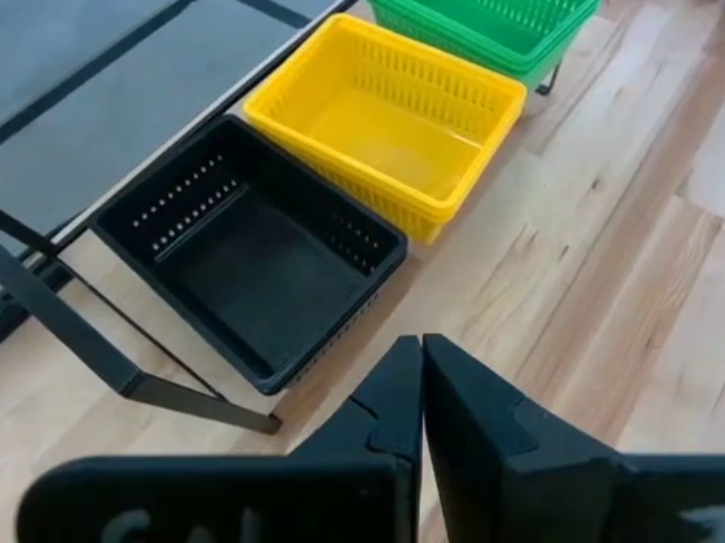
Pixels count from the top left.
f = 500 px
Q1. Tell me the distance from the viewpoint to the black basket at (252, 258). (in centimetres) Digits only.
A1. 35

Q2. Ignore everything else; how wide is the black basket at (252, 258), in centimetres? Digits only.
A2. 11

